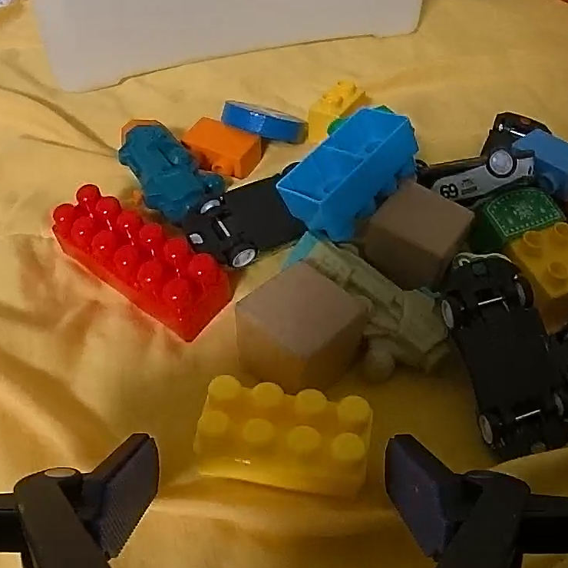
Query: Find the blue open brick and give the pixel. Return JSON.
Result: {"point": [348, 172]}
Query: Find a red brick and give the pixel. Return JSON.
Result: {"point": [141, 260]}
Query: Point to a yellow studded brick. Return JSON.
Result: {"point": [283, 444]}
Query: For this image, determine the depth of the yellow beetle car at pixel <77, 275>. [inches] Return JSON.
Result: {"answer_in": null}
